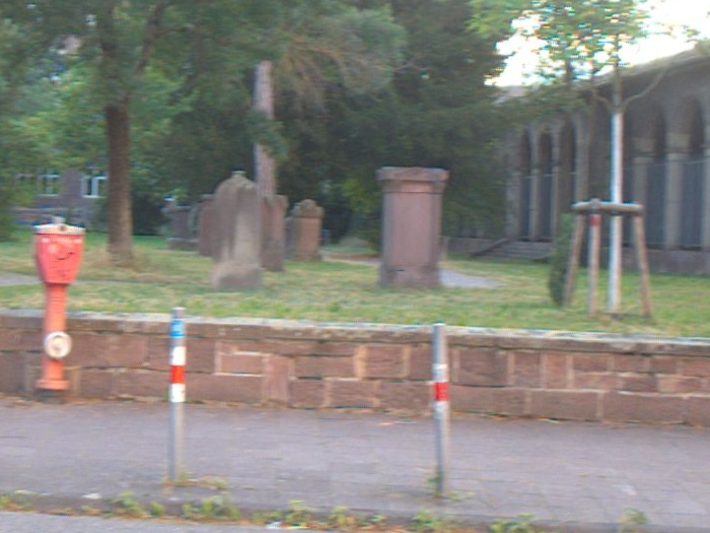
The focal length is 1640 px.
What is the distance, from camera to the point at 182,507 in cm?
887

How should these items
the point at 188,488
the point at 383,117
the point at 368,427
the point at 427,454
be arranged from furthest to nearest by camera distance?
the point at 383,117 > the point at 368,427 > the point at 427,454 > the point at 188,488

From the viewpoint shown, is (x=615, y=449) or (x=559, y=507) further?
(x=615, y=449)

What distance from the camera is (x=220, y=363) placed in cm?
1222

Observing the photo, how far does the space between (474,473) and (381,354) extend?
207 centimetres

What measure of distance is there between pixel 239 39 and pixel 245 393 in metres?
15.4

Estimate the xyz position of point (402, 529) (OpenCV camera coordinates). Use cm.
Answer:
(24, 134, 889)

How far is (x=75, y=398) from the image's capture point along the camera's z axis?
12138mm

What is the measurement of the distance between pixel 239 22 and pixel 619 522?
63.2 feet

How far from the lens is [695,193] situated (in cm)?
4754

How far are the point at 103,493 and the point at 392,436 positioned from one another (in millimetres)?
2955

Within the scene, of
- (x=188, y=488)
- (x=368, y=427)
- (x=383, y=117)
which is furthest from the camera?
(x=383, y=117)

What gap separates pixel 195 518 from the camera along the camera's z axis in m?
8.82

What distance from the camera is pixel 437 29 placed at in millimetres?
50189

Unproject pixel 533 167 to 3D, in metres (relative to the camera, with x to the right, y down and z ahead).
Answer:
(6.74, -3.63, 64.08)

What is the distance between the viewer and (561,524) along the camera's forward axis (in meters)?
9.06

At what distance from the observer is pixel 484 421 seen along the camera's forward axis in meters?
12.3

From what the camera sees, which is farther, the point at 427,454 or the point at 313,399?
the point at 313,399

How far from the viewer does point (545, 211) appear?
63752 mm

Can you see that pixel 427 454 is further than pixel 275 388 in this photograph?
No

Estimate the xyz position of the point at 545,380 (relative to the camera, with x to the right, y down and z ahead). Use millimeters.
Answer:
(1377, 789, 12329)

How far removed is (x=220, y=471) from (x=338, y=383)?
2642 millimetres

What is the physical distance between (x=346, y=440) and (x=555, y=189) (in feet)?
166
